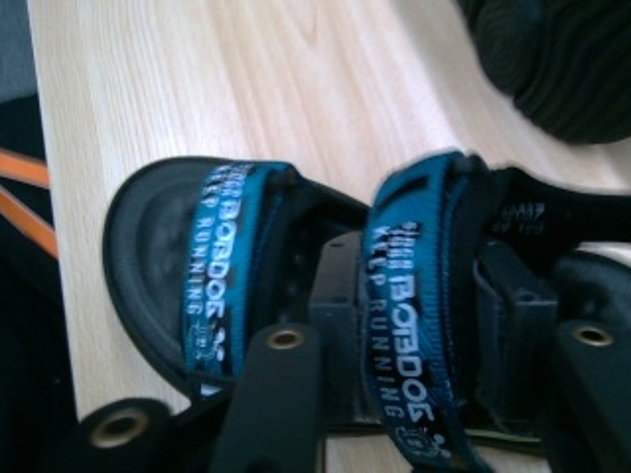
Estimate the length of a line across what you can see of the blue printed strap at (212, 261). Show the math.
True size ≈ 1.6 cm
Opposite edges: (188, 255), (253, 271)
Apparent size = sqrt((253 - 188)^2 + (271 - 255)^2) = 67 px
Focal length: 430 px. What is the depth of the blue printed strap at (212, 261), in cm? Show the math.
Distance from the camera = focal length * true size / apparent size = 430 * 1.6 / 67 = 10.3 cm
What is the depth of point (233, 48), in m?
0.201
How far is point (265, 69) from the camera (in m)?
0.197
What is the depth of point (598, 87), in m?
0.157
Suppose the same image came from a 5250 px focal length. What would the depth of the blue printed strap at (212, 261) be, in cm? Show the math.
Distance from the camera = focal length * true size / apparent size = 5250 * 1.6 / 67 = 125.4 cm
